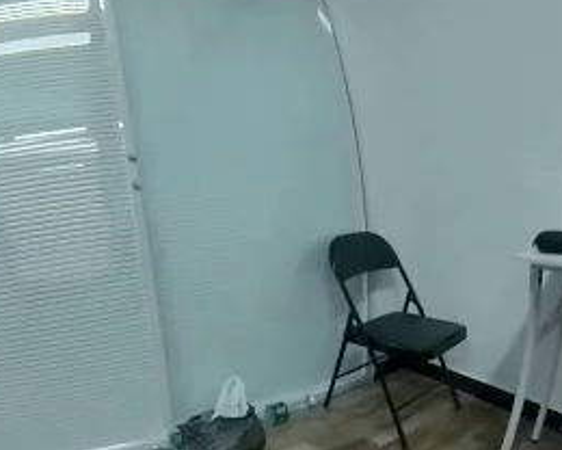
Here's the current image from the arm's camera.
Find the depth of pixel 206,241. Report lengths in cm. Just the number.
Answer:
132
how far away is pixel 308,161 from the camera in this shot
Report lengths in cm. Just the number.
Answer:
162
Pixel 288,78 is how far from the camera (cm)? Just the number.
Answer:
160
